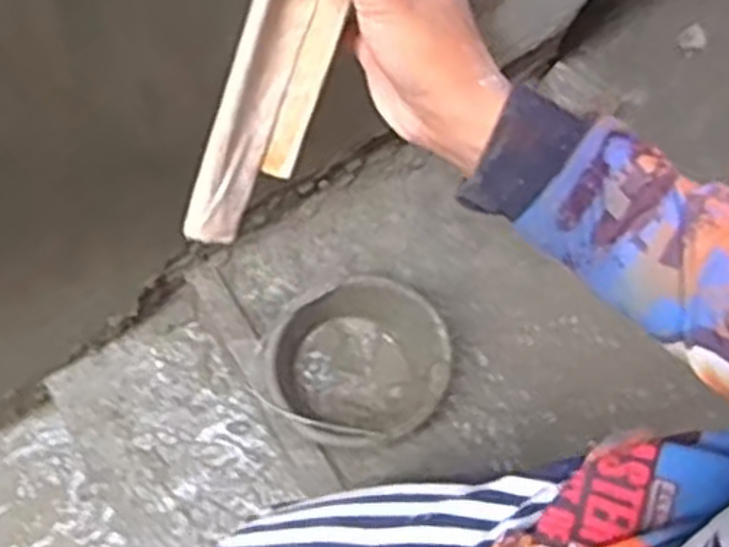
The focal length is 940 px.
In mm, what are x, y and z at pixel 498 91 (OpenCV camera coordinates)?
(61, -83, 445)

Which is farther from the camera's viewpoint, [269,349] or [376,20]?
[269,349]

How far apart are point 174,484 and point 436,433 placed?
17.57 inches

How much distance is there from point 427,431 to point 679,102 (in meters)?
0.71

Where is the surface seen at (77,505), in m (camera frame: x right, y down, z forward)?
(-0.528, 0.427, 1.686)

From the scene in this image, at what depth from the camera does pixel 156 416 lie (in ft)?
5.14

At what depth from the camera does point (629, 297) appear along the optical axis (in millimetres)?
464

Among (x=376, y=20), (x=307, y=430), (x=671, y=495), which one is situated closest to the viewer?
(x=376, y=20)

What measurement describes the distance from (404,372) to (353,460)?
0.514ft

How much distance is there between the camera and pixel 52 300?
1.25 m

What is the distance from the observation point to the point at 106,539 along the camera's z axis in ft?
5.47

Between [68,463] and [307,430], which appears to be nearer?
[307,430]

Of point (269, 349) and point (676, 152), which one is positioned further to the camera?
point (676, 152)

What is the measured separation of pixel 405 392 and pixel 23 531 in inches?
30.53

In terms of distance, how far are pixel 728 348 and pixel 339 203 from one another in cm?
110.4

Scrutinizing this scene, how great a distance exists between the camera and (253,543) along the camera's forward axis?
79.5 cm

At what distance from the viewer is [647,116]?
164.8 centimetres

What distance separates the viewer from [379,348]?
1469 millimetres

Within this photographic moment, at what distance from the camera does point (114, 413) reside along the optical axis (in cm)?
155.9

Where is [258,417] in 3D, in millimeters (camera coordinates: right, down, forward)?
(-181, 244, 1579)

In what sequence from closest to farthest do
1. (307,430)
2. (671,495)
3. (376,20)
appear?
1. (376,20)
2. (671,495)
3. (307,430)

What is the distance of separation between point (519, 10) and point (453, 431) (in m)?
0.62

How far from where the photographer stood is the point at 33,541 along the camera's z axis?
1.67 metres
